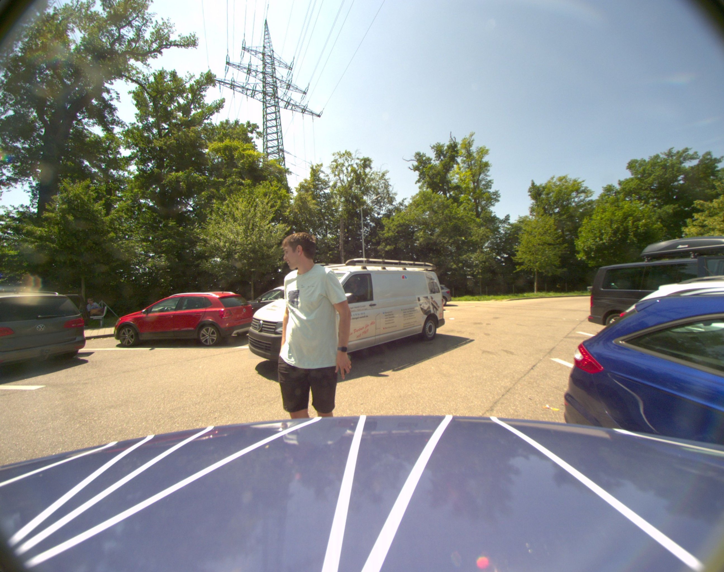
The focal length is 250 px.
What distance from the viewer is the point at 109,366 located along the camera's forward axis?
5.80 meters

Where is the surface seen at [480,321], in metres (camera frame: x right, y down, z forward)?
(5.00, 1.39, 10.86)

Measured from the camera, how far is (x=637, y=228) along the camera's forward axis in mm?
23424

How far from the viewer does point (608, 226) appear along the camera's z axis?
967 inches

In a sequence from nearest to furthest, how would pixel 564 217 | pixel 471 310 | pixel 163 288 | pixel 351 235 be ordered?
pixel 471 310 < pixel 163 288 < pixel 351 235 < pixel 564 217

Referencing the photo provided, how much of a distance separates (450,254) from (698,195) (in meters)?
51.8

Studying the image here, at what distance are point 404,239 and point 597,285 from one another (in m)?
25.6

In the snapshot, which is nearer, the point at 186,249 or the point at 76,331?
the point at 76,331

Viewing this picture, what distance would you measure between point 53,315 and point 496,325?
12.6 meters

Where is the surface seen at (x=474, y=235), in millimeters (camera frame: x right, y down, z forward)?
(12745, -6106, 29149)

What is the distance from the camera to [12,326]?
5095 millimetres

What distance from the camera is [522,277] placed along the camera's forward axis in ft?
113

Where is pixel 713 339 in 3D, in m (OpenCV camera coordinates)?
(1.74, 0.25, 1.26)

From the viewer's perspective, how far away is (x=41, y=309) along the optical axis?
554 cm

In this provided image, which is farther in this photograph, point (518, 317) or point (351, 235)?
point (351, 235)

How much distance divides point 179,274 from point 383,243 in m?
18.2

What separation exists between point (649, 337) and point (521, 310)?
14.4 meters

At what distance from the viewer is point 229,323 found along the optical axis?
23.1 feet

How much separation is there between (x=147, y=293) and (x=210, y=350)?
17.3m

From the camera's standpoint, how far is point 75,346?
568 centimetres

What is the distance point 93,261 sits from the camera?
12.3 m

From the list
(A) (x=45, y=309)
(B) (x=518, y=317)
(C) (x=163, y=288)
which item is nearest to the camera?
(A) (x=45, y=309)

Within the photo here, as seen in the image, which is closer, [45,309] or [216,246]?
[45,309]
